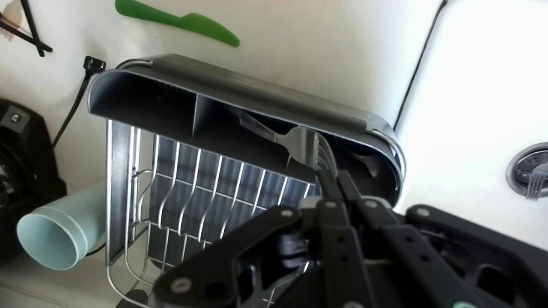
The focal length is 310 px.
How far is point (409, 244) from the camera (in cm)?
9.5
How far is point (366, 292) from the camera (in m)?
0.07
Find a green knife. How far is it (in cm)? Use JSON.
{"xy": [180, 22], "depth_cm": 41.2}
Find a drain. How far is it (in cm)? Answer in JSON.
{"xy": [523, 169], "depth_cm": 57.6}
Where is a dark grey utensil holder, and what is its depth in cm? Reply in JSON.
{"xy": [199, 114], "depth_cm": 29.9}
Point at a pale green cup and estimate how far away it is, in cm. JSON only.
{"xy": [55, 235], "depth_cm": 44.2}
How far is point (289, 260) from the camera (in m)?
0.12
